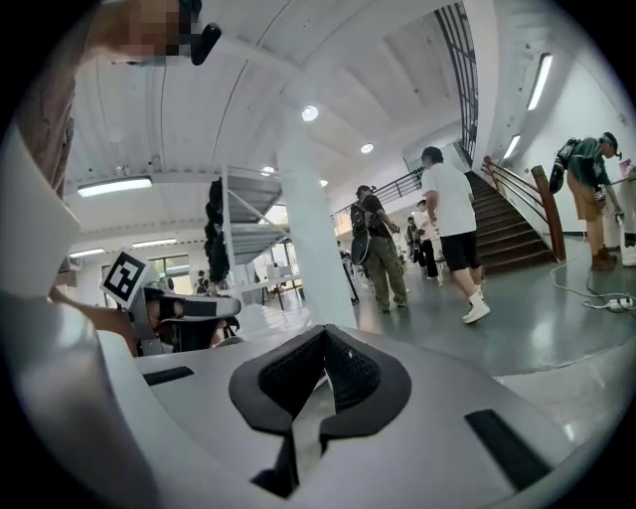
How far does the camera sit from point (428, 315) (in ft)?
4.273

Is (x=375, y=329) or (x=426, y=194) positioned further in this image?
(x=375, y=329)

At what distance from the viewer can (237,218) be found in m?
1.558

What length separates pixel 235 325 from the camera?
3.288 feet

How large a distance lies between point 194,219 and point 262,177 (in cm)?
330.9

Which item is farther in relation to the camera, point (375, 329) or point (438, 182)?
point (375, 329)

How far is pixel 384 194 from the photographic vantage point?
6382 millimetres

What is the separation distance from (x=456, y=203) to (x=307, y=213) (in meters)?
1.228

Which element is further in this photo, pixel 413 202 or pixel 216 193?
pixel 413 202

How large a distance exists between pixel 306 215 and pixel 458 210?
1.239m

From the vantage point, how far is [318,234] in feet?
3.297

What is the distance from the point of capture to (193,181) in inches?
67.04

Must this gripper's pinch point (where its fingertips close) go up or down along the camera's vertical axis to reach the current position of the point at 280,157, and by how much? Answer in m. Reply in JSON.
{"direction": "up", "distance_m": 0.853}

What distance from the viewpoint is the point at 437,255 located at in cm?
220.9

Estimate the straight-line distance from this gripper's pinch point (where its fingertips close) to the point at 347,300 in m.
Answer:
1.000

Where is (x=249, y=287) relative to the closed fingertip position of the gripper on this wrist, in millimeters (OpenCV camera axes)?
(-451, 158, 752)

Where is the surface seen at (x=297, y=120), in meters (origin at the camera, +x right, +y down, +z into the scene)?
(-0.243, -1.222, 1.099)

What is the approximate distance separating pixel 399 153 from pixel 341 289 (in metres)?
7.506

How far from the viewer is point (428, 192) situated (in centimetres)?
108.5

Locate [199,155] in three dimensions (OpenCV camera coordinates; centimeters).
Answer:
(-173.0, -136.3, 149.6)

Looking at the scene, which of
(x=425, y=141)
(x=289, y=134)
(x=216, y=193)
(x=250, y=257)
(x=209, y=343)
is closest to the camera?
(x=209, y=343)

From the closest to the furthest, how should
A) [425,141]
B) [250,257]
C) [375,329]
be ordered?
[375,329], [250,257], [425,141]

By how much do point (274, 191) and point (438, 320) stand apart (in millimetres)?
1990

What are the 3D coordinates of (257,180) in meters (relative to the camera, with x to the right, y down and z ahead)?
(-0.540, -0.599, 1.095)

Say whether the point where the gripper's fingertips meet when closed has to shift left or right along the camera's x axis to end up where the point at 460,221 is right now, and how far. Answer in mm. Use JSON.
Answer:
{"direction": "right", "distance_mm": 1139}

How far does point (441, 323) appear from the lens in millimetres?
1069

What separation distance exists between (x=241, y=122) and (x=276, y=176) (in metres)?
1.087
